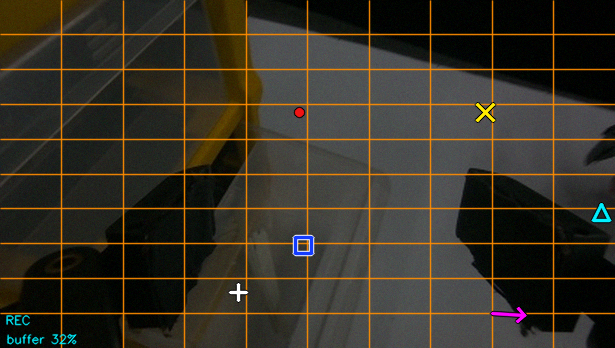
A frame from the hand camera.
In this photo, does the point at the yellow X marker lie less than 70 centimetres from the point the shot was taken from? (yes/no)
yes
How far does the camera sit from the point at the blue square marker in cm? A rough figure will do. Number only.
25
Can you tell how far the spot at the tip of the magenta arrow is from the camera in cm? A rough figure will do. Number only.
7
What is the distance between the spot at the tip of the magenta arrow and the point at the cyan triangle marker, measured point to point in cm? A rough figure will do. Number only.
30
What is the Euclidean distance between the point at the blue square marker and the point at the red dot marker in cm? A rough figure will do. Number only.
15
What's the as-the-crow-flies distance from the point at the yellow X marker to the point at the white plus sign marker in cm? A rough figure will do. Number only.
31
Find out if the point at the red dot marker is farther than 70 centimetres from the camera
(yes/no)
no
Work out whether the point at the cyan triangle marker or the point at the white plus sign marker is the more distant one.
point at the cyan triangle marker
